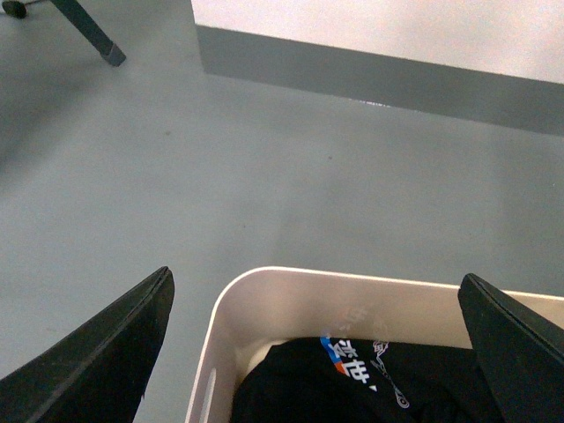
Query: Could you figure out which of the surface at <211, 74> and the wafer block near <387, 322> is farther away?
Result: wafer block not visible
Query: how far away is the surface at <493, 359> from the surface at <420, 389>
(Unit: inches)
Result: 15.8
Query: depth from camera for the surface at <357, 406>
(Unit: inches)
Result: 16.7
